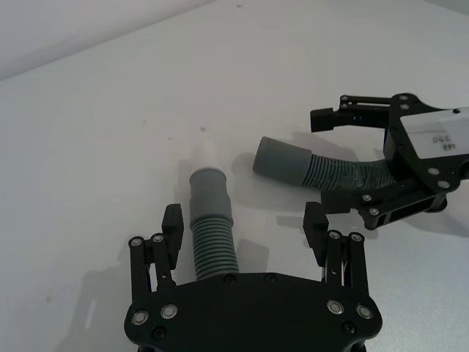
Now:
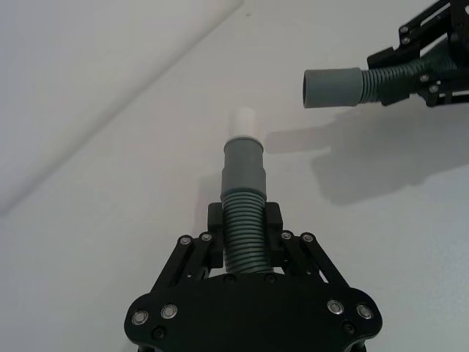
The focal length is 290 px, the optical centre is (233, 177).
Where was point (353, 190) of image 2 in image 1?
hidden
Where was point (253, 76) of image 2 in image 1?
[234, 91]
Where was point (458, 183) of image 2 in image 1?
[397, 241]
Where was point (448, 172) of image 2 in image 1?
[390, 229]
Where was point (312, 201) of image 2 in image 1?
[270, 233]
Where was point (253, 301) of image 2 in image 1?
on the gripper
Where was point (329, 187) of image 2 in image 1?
[288, 222]
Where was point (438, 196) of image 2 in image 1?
[380, 250]
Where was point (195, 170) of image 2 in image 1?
[158, 176]
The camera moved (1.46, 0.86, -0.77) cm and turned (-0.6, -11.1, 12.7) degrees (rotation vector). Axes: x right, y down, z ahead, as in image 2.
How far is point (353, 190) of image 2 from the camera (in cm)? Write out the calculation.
Match in image 1: hidden, so can't triangulate
Depth ≈ 18.2 cm
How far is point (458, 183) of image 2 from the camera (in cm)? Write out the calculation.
Match in image 1: (397, 241)
Lens distortion: small
Corrected for the turn = (397, 241) rotated by (0.6, 11.1, -12.7) degrees = (493, 197)
Parallax in x = 493 − 458 = 35 px
Pixels from centre = 493 − 233 = 260 px
Depth = (focal length × move right − pixels from centre × move ahead) / parallax = (290 × 1.46 − 260 × (-0.77)) / 35 = (423.4 − (-200.2)) / 35 = 623.6 / 35 = 17.8 cm
